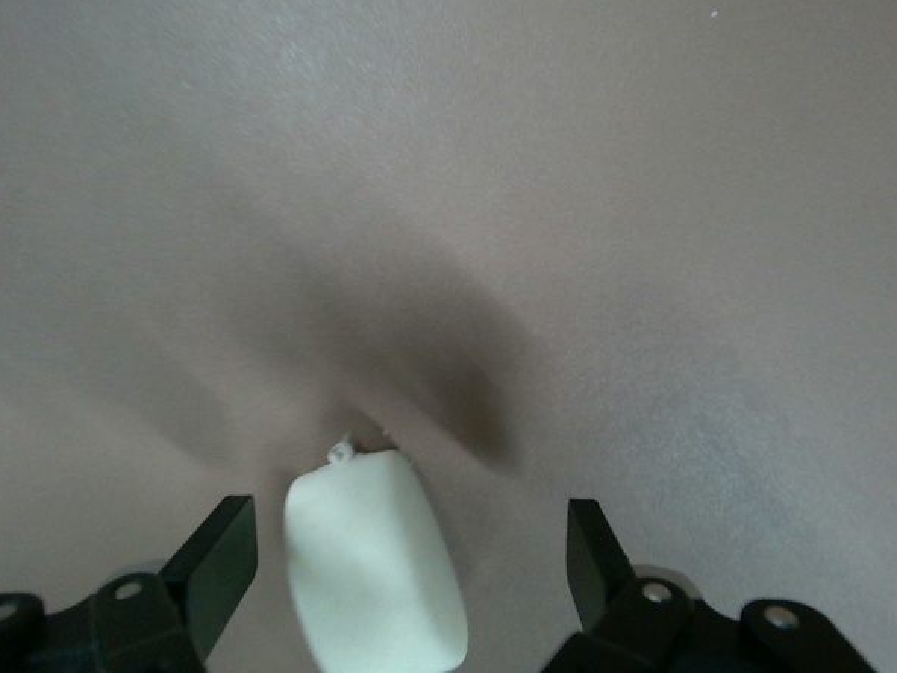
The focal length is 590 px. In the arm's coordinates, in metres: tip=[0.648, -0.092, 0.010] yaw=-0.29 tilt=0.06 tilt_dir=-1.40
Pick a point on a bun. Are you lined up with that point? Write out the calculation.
Bun: at (375, 566)
Going straight down, the gripper lands at: (410, 537)
Error right in the picture ~ -0.008 m
Error up in the picture ~ 0.003 m
Picture right, in the arm's axes = (cos(yaw), sin(yaw)) = (cos(-0.29), sin(-0.29)) = (0.958, -0.286)
Picture up, in the arm's axes = (-sin(yaw), cos(yaw)) = (0.286, 0.958)
Move = error right * picture right + error up * picture up = -0.008 * (0.958, -0.286) + 0.003 * (0.286, 0.958) = (-0.007, 0.005) m
Target = tip + move = (0.648, -0.092) + (-0.007, 0.005) = (0.641, -0.087) m
Length of the move = sqrt((-0.007)**2 + 0.005**2) = 0.009 m
Lined up (within 0.02 m)? 0.009 < 0.02, so yes
